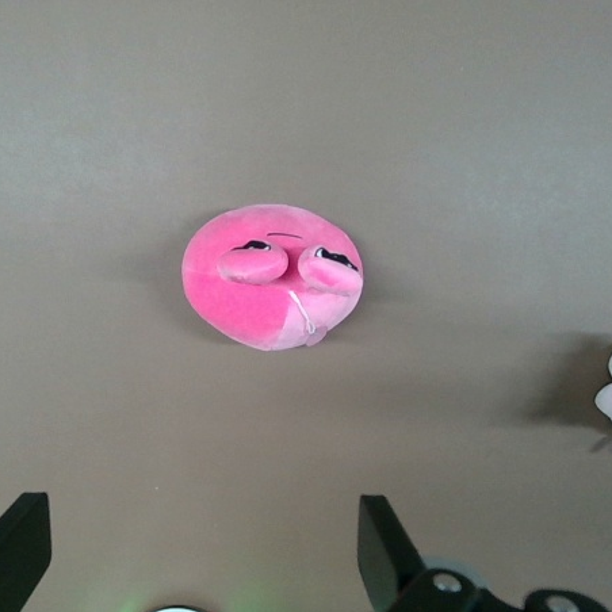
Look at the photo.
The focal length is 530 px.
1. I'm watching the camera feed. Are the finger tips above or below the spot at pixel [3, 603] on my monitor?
above
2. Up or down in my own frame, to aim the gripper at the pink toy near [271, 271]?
up
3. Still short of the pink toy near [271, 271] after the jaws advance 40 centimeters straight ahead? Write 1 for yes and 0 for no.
0
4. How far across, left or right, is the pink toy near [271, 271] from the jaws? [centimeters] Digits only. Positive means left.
-3.8
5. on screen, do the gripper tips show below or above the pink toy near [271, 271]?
below
